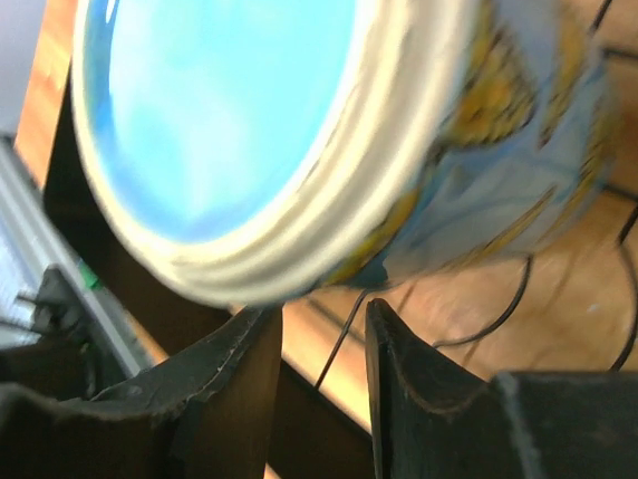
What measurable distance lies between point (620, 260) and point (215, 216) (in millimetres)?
145

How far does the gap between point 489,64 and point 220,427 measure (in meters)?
0.068

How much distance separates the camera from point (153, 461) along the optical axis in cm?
5.4

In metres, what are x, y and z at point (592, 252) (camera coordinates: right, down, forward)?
(0.095, 0.005, 0.161)

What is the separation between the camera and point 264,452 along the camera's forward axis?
12.0 cm

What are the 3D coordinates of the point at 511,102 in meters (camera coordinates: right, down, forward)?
(0.030, -0.021, 0.073)

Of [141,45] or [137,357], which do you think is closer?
[141,45]

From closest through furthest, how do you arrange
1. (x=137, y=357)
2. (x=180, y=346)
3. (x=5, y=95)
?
(x=180, y=346)
(x=137, y=357)
(x=5, y=95)

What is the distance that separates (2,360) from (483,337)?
320 millimetres

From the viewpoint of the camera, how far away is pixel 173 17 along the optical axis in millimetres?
79

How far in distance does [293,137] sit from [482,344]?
153 mm

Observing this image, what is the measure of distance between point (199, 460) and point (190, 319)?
0.177 m

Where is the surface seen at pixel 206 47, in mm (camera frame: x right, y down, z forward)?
(-17, -29, 74)

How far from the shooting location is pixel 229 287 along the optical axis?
0.073m

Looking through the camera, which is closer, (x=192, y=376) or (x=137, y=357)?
(x=192, y=376)

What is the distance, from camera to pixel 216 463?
0.077 meters

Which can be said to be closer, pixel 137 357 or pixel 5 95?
pixel 137 357

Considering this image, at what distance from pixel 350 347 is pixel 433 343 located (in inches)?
1.72

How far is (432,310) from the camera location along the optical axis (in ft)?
0.660

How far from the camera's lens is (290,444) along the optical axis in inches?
7.32

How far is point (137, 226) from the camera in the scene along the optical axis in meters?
0.083

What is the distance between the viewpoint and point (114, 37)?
0.091 metres

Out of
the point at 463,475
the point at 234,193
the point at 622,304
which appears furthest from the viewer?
the point at 622,304
